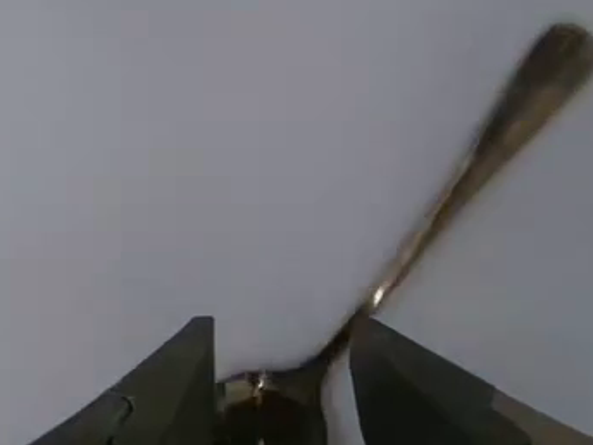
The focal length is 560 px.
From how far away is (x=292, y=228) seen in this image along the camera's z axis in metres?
0.14

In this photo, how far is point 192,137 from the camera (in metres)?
0.15

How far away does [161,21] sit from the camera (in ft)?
0.49

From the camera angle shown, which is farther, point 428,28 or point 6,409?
point 428,28

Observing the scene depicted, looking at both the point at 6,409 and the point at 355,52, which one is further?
the point at 355,52

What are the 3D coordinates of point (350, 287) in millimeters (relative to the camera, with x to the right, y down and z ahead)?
(13, 17, 144)

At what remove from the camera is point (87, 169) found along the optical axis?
14.3 cm

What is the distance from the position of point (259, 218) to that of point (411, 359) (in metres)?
0.07

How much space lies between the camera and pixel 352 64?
0.15m

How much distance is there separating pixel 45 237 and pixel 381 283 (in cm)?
8.8

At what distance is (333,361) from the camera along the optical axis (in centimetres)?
14.1

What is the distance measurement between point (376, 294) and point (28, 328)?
0.09 metres

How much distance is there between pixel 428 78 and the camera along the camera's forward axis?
154 mm

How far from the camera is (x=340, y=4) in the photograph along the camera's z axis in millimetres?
155

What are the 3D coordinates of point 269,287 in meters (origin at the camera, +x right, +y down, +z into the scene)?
(-0.007, 0.017, 0.142)

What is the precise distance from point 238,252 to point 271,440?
0.154 feet

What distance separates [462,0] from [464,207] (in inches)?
2.22

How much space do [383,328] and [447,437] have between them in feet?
0.11

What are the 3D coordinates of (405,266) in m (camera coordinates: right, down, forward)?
(0.027, 0.011, 0.146)

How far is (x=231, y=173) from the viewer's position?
14.6cm
